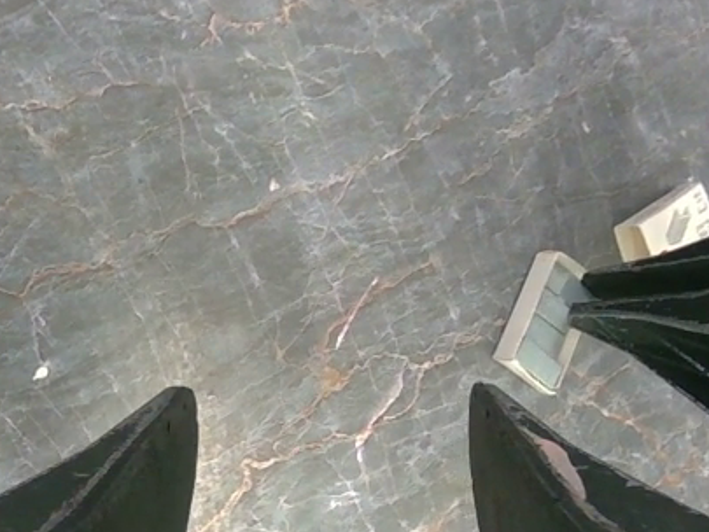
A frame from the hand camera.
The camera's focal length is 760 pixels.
1. Distance between the surface at (63,259) and the surface at (293,202) please
Use m.
0.087 metres
2. Distance between the surface at (652,443) and the surface at (189,98) please
Use m.
0.279 metres
3. Distance between the surface at (659,177) and the surface at (615,396) please
Use m.
0.116 metres
4. Tell me the distance from the viewpoint to the surface at (386,41). Use m.
0.316 metres
5. Quick one: depth of the surface at (293,202)? Use m.
0.289 metres
